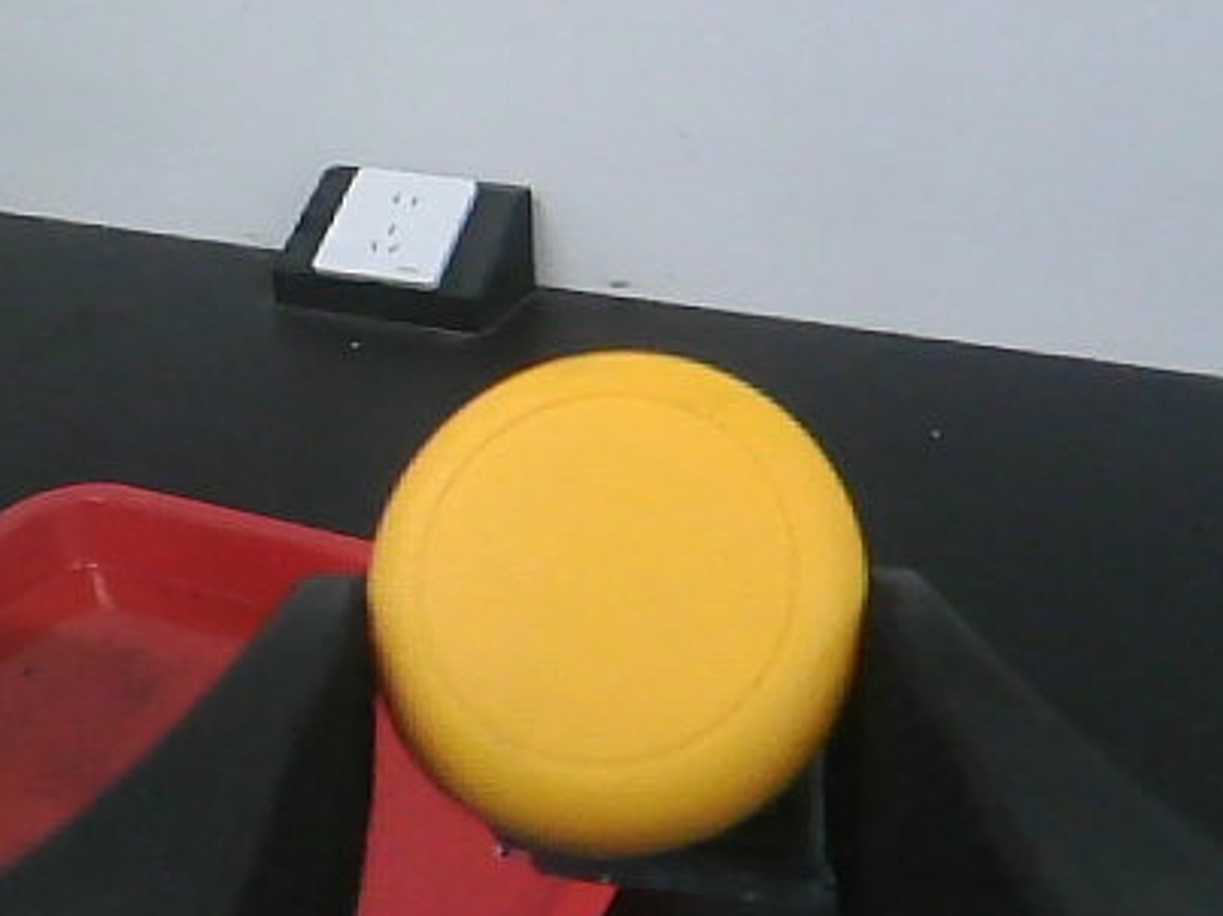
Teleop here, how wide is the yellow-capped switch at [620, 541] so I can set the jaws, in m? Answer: 0.037 metres
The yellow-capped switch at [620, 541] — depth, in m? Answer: 0.110 metres
